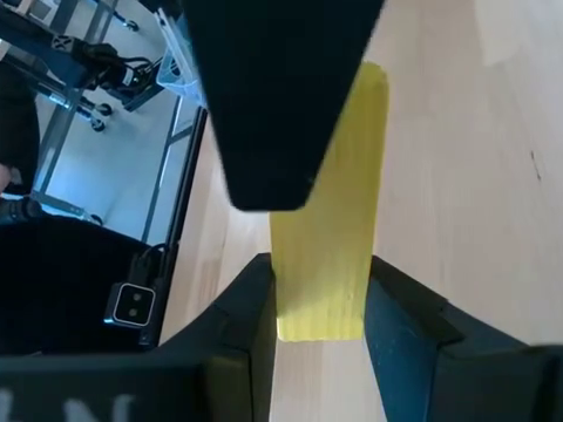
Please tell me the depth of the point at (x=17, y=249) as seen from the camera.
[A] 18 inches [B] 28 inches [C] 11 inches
[A] 18 inches
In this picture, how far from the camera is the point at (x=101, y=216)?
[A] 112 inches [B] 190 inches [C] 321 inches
[A] 112 inches
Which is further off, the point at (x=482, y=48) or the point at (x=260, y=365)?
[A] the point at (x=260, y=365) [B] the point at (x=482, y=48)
[B] the point at (x=482, y=48)
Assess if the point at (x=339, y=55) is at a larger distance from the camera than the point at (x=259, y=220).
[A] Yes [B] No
[B] No
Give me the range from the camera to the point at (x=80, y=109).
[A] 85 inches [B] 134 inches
[B] 134 inches
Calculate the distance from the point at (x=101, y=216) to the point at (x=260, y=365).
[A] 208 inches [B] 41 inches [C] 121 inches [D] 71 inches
[C] 121 inches
